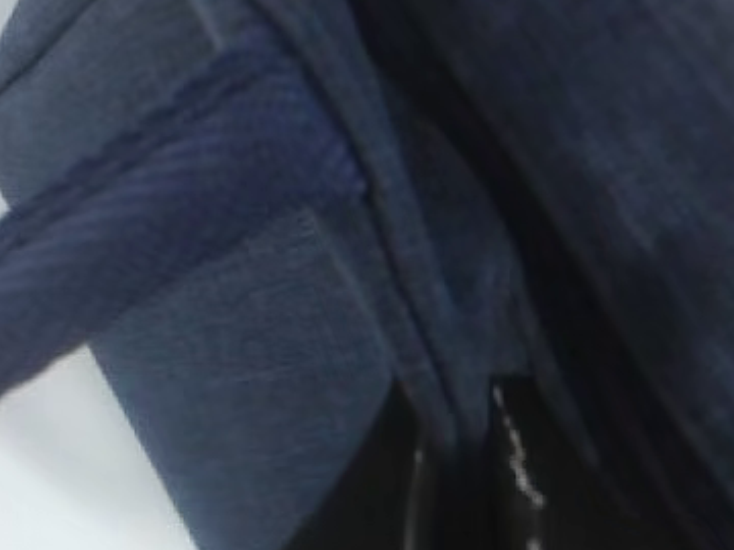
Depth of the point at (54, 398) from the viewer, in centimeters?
28.3 centimeters
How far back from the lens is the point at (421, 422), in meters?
0.102 meters
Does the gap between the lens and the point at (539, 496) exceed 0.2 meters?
no
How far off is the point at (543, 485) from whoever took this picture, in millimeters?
93 millimeters
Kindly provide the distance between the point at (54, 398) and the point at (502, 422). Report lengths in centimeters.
20.6 centimeters
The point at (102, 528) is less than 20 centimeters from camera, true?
no
